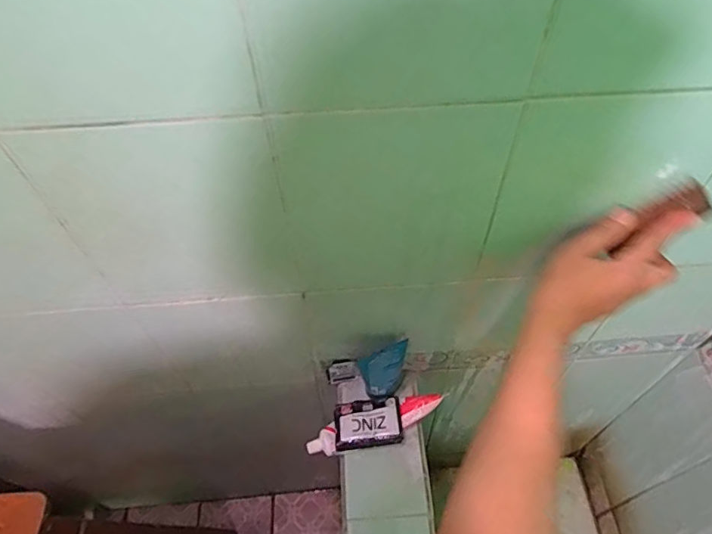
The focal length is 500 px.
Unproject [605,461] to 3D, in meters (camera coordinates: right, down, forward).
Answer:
(0.581, 0.451, 1.160)

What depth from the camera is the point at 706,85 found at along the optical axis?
1.235 feet

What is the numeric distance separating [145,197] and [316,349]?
364 millimetres

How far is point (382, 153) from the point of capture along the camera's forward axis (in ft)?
1.365

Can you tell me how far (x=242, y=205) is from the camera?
1.543 ft

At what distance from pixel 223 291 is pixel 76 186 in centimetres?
20.2

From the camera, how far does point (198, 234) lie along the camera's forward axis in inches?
19.96

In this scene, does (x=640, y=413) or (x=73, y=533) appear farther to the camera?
(x=640, y=413)

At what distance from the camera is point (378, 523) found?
0.680m

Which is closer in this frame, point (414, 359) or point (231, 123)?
point (231, 123)

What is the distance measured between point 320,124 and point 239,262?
0.713ft

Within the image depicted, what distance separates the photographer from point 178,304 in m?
0.602

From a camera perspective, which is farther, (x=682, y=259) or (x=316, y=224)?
(x=682, y=259)

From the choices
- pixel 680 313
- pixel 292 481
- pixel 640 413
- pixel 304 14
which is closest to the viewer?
pixel 304 14

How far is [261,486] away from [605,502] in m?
0.909

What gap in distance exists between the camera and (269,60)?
13.43 inches

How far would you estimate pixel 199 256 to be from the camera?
1.757ft

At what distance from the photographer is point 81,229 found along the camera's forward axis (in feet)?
1.570

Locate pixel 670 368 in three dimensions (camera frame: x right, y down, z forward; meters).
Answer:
(0.552, 0.178, 0.865)

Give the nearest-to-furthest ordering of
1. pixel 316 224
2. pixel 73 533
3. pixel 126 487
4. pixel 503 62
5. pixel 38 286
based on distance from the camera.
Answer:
pixel 503 62, pixel 316 224, pixel 38 286, pixel 73 533, pixel 126 487

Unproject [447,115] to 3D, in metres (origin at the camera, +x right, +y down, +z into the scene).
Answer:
(0.072, -0.120, 0.386)

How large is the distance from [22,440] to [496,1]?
47.31 inches

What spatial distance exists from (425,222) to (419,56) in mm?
180
